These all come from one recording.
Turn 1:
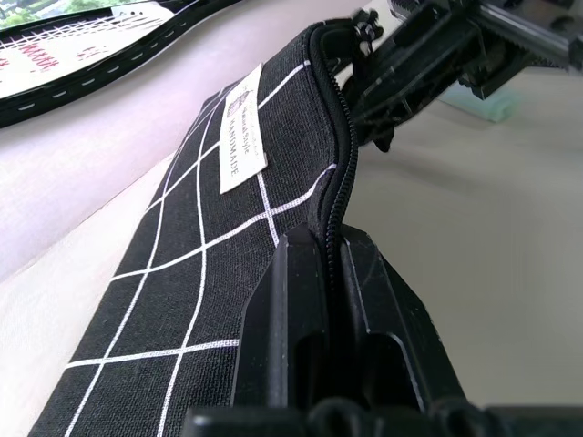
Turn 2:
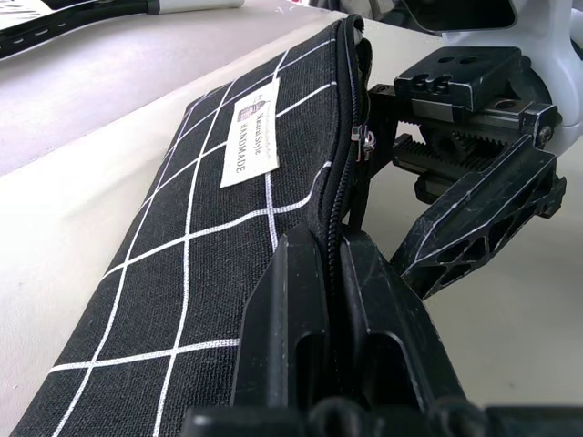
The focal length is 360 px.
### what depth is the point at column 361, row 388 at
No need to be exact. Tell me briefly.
Roughly 7 centimetres.

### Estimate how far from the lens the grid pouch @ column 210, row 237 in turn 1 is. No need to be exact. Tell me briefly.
Roughly 14 centimetres from the viewpoint.

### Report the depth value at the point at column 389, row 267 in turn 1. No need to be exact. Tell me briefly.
Depth: 7 centimetres.

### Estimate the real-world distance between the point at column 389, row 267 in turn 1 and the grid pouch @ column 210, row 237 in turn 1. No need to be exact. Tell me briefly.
It comes to 8 centimetres.

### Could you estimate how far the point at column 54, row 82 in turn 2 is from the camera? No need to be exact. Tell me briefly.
Looks like 27 centimetres.

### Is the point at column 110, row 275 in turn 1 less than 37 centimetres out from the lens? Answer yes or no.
Yes

